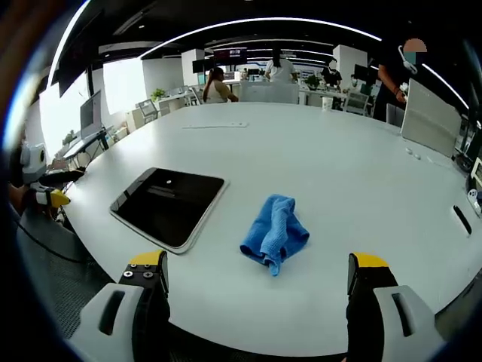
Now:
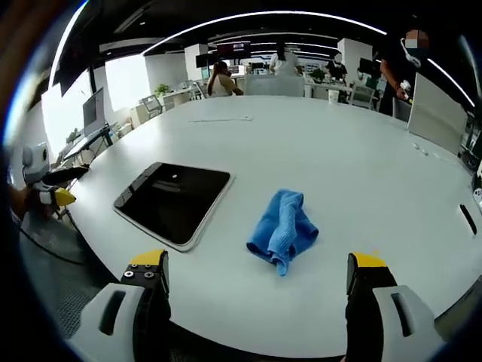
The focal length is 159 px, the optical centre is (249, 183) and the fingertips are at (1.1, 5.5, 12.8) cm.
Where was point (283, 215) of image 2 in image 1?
[274, 219]
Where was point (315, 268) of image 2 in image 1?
[307, 269]
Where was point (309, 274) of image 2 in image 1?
[301, 275]
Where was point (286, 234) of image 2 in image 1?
[277, 237]
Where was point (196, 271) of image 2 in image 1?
[191, 272]
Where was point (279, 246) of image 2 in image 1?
[270, 248]
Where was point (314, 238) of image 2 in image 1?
[305, 241]
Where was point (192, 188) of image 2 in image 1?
[186, 194]
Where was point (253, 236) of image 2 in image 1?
[246, 239]
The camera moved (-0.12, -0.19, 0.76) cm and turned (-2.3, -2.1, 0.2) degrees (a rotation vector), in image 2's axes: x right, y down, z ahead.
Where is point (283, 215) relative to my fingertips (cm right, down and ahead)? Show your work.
Match in image 1: (274, 219)
Lens distortion: small
Without the rotation = (274, 219) rotated by (2.3, 2.1, -0.2) degrees = (280, 212)
Shift in x = 280 - 283 = -3 px, too small to triangulate
Depth ~ 17.2 cm
Right of the camera = (x - centre x) * depth / focal length = (283 - 249) * 17.2 / 159 = 3.7 cm
Down from the camera = (y - centre y) * depth / focal length = (215 - 183) * 17.2 / 159 = 3.5 cm
Offset = (right, down, depth) - fingertips = (3.7, 3.5, 17.2) - (1.1, 5.5, 12.8) = (2.6, -2.0, 4.4) cm
Between the fingers? no
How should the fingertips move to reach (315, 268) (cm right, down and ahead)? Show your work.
Match in image 1: (307, 269)
Lens distortion: too large to triangulate
Depth ~ 15.1 cm
Right of the camera ~ 7.6 cm
Down from the camera ~ 9.6 cm
Offset = (right, down, depth) - fingertips = (7.6, 9.6, 15.1) - (1.1, 5.5, 12.8) = (6.5, 4.1, 2.3) cm
Between the fingers? no
